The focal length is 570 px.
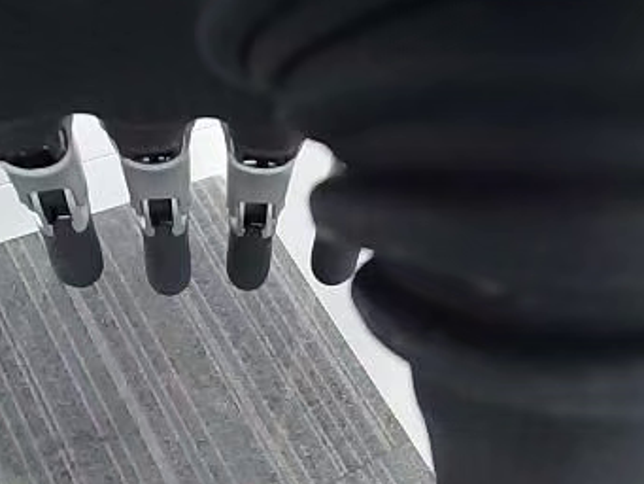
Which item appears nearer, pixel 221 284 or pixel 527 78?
pixel 527 78

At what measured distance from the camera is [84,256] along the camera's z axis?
16.1 cm

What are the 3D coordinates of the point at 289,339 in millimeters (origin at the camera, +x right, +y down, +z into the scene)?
(-35, 106, 617)

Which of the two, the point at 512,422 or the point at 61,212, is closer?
the point at 512,422

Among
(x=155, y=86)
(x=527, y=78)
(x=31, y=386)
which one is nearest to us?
(x=527, y=78)

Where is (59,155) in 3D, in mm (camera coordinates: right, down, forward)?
(-60, -20, 128)

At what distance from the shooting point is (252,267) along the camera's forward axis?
186 mm

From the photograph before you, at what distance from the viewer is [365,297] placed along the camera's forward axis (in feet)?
0.237

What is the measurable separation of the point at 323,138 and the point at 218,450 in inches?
21.10

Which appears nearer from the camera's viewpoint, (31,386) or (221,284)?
(31,386)

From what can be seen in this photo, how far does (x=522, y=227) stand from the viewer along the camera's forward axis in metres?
0.053

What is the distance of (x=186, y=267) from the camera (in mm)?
181

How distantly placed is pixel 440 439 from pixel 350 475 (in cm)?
55.0

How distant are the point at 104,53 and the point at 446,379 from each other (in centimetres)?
5.4

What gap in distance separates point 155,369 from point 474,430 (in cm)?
54.1

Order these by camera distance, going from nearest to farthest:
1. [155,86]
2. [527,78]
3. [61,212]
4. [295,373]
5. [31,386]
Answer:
1. [527,78]
2. [155,86]
3. [61,212]
4. [31,386]
5. [295,373]

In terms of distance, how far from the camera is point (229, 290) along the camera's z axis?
24.44 inches

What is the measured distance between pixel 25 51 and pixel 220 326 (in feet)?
1.795

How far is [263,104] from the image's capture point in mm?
77

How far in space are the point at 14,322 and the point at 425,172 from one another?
57.8 cm

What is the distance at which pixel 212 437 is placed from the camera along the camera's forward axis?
547 mm

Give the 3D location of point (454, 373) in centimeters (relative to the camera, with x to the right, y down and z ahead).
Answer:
(1.4, 1.4, 6.1)

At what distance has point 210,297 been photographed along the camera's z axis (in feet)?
2.002
